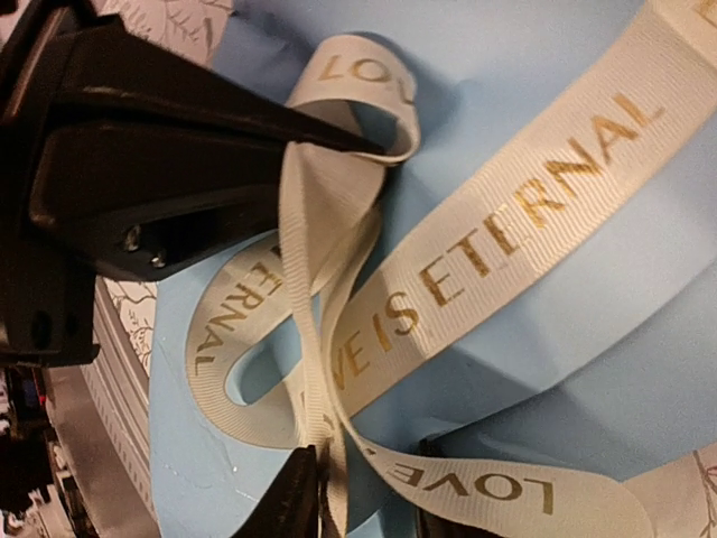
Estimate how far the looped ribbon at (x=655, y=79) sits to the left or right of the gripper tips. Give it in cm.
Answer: Roughly 5.6 cm right.
